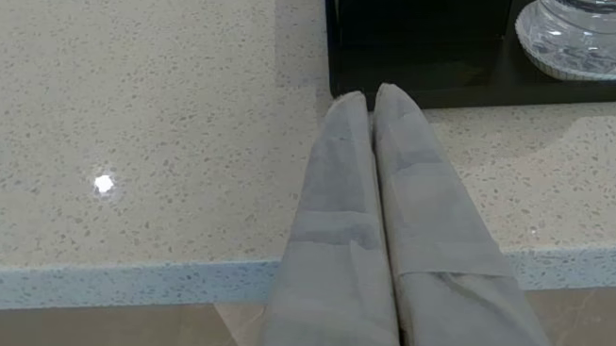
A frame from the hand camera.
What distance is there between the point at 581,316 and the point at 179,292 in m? ~1.090 m
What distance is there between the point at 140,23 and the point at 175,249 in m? ~0.221 m
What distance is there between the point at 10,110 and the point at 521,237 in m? ~0.325 m
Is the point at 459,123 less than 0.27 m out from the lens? no
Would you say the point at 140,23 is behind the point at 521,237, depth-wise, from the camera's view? yes
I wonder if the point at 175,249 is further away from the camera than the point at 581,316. no
